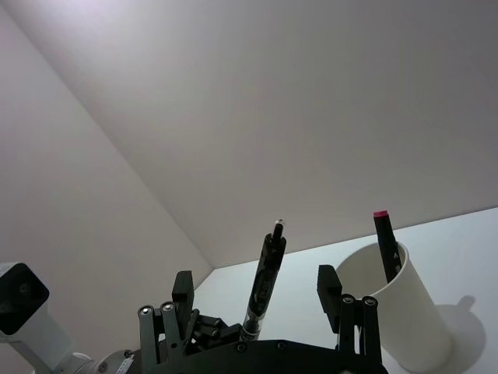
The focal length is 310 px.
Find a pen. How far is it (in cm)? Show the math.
Location: (264, 269)
Opposite edges: (254, 277), (275, 282)
Apparent size = √((275 − 254)² + (282 − 277)²) = 22 px
True size ≈ 1.2 cm
Distance from the camera = focal length × true size / apparent size = 310 × 1.2 / 22 = 16.9 cm
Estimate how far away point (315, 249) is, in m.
0.692
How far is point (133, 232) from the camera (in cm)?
87.8
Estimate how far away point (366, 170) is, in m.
0.523
